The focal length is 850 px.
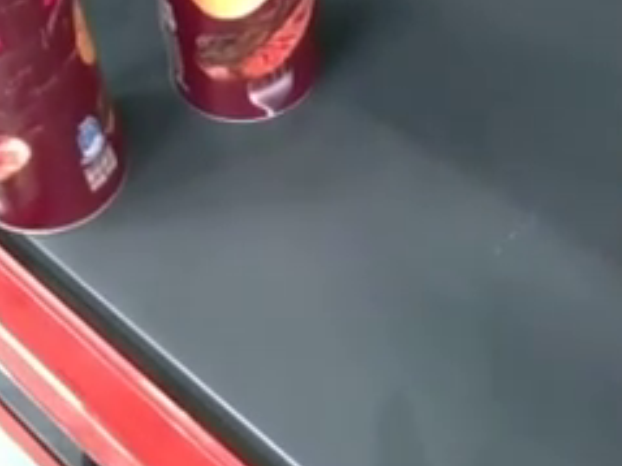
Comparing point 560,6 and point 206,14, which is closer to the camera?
point 206,14

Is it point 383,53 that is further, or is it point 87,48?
point 383,53

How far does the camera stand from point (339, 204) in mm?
332

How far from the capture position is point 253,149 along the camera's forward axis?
0.347m

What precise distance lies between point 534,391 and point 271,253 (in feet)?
0.335

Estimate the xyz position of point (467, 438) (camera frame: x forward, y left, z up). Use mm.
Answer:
(285, -49, -65)

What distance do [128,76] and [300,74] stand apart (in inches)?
3.15

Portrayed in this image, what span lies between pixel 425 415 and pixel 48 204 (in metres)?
0.151

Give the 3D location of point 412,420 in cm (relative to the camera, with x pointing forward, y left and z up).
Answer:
(28.7, -3.2, -6.0)

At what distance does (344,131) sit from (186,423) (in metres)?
0.134

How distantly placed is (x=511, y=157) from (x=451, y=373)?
0.314 ft

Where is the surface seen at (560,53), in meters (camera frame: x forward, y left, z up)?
(0.372, -0.107, 0.078)

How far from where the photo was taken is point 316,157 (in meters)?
0.344

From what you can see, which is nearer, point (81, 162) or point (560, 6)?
point (81, 162)

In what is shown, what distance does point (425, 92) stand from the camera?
361 mm

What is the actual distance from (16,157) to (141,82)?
10.3 centimetres

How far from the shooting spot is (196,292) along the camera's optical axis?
31.2 centimetres

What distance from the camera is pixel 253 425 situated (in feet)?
0.939

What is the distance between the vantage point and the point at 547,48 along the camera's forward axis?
0.374 metres

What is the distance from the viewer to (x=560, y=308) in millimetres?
309

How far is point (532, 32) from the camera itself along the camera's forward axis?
1.242 feet
